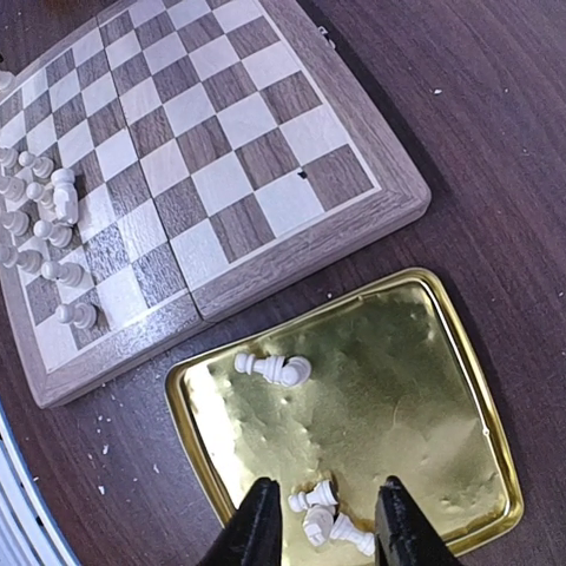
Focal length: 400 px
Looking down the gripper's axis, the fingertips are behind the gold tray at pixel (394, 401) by 11 cm.
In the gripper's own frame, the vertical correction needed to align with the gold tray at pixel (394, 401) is 7 cm down.
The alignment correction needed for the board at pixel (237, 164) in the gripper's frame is 5 cm to the left and 6 cm up.
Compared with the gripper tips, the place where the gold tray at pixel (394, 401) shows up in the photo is higher.
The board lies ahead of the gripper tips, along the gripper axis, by 17 cm.
